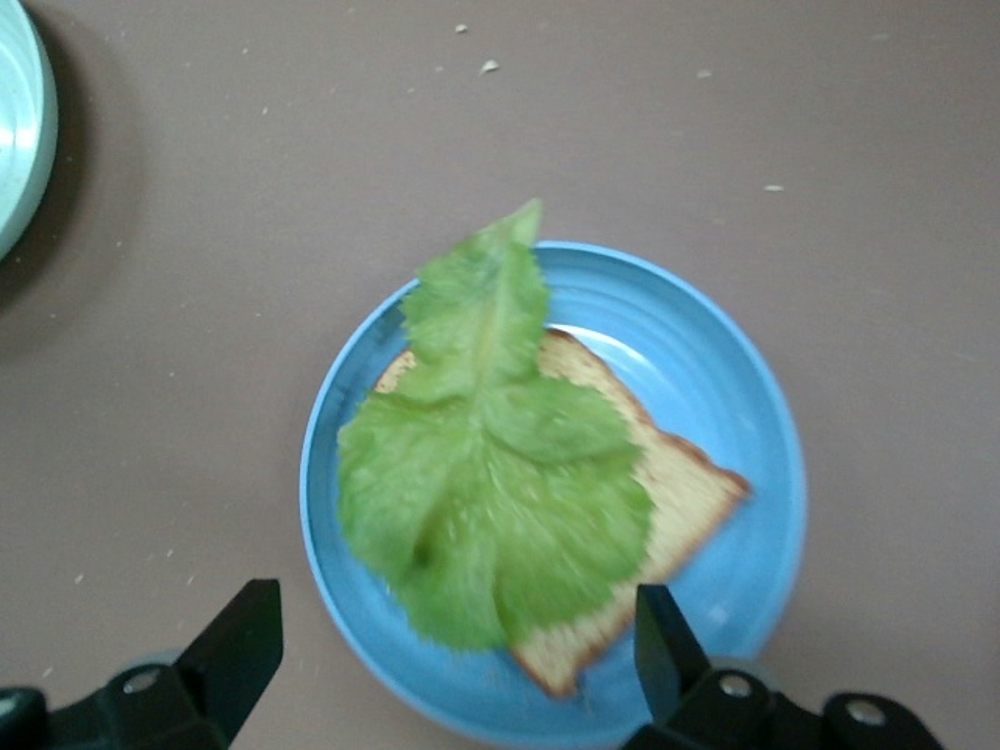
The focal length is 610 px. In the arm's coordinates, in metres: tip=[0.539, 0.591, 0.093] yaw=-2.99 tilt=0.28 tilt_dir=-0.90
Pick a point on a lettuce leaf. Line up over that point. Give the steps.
Lettuce leaf: at (491, 500)
Going straight down, the gripper lands at: (498, 557)
Error right in the picture ≈ -0.002 m
Error up in the picture ≈ 0.021 m
Picture right, in the arm's axes = (cos(yaw), sin(yaw)) = (cos(-2.99), sin(-2.99)) = (-0.989, -0.151)
Picture up, in the arm's axes = (-sin(yaw), cos(yaw)) = (0.151, -0.989)
Move = error right × picture right + error up × picture up = -0.002 × (-0.989, -0.151) + 0.021 × (0.151, -0.989) = (0.005, -0.020) m
Target = tip + move = (0.539, 0.591) + (0.005, -0.020) = (0.544, 0.571) m
Length of the move = √(0.005² + (-0.020)²) = 0.021 m
Already lined up (within 0.02 m)? 0.021 ≥ 0.02, so no
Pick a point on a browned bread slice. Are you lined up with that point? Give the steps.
Browned bread slice: at (696, 492)
Going straight down, the gripper lands at: (498, 557)
Error right in the picture ≈ 0.076 m
Error up in the picture ≈ 0.023 m
Picture right, in the arm's axes = (cos(yaw), sin(yaw)) = (cos(-2.99), sin(-2.99)) = (-0.989, -0.151)
Picture up, in the arm's axes = (-sin(yaw), cos(yaw)) = (0.151, -0.989)
Move = error right × picture right + error up × picture up = 0.076 × (-0.989, -0.151) + 0.023 × (0.151, -0.989) = (-0.072, -0.034) m
Target = tip + move = (0.539, 0.591) + (-0.072, -0.034) = (0.467, 0.557) m
Length of the move = √((-0.072)² + (-0.034)²) = 0.080 m
Lined up (within 0.02 m)? 0.080 ≥ 0.02, so no
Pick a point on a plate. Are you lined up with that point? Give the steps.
Plate: at (699, 375)
Going straight down, the gripper lands at: (498, 557)
Error right in the picture ≈ 0.080 m
Error up in the picture ≈ 0.069 m
Picture right, in the arm's axes = (cos(yaw), sin(yaw)) = (cos(-2.99), sin(-2.99)) = (-0.989, -0.151)
Picture up, in the arm's axes = (-sin(yaw), cos(yaw)) = (0.151, -0.989)
Move = error right × picture right + error up × picture up = 0.080 × (-0.989, -0.151) + 0.069 × (0.151, -0.989) = (-0.069, -0.080) m
Target = tip + move = (0.539, 0.591) + (-0.069, -0.080) = (0.470, 0.511) m
Length of the move = √((-0.069)² + (-0.080)²) = 0.106 m
Lined up (within 0.02 m)? 0.106 ≥ 0.02, so no
